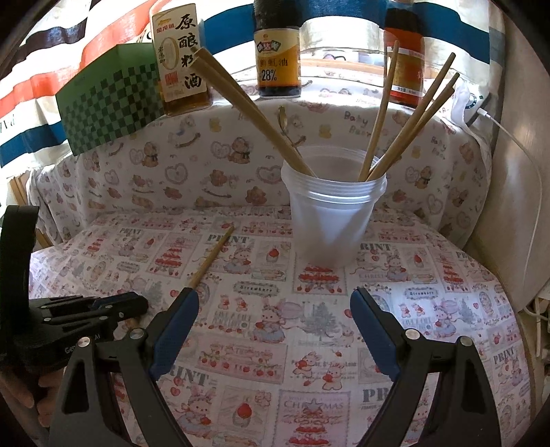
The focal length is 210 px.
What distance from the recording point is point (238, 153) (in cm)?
25.2

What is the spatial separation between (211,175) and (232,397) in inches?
10.22

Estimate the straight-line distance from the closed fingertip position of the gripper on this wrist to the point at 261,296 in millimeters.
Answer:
72

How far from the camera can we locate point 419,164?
23.4cm

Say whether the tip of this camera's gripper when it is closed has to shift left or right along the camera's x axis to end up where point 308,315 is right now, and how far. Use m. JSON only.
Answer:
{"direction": "right", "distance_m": 0.028}

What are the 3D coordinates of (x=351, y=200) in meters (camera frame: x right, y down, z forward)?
(0.058, -0.024, 0.151)

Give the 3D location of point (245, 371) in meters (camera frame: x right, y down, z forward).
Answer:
(-0.023, 0.110, 0.140)

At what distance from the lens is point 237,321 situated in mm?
175

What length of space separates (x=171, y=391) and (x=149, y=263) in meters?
0.161

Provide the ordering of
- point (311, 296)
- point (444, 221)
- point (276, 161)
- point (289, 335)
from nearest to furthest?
point (289, 335), point (311, 296), point (276, 161), point (444, 221)

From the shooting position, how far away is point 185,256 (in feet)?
0.784

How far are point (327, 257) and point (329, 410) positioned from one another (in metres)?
0.144

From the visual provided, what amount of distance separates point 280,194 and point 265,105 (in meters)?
0.124

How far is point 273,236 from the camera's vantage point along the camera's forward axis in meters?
0.259

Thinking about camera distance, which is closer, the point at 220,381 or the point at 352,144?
the point at 220,381

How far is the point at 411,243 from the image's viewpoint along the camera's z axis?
234 millimetres

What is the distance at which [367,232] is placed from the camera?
0.254m

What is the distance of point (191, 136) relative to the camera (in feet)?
0.773

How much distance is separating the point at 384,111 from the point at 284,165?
0.337 ft

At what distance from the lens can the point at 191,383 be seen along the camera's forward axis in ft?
0.423

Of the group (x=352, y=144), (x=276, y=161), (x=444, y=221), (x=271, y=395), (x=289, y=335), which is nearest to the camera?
(x=271, y=395)

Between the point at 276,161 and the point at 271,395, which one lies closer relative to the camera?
the point at 271,395

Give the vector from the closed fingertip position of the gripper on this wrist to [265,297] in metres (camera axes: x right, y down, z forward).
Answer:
(-0.010, 0.026, 0.065)

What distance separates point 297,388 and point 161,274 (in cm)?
18.8

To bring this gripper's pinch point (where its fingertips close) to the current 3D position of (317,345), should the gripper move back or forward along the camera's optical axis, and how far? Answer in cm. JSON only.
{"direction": "forward", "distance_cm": 2.5}

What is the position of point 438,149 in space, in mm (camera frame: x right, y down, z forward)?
(226, -115, 211)

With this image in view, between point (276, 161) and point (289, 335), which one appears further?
point (276, 161)
